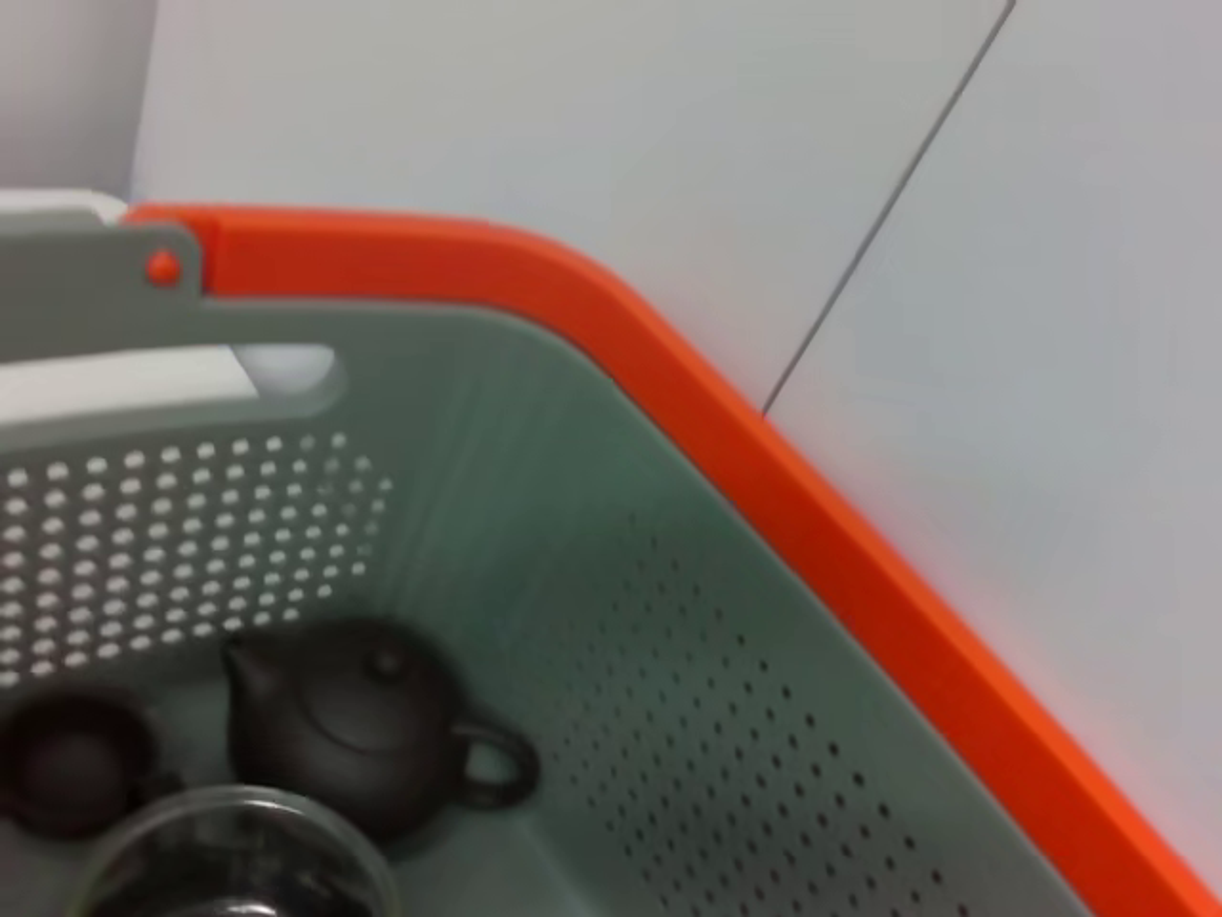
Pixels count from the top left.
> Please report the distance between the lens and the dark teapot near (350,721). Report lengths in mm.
370 millimetres
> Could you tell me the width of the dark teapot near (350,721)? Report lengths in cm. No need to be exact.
8 centimetres
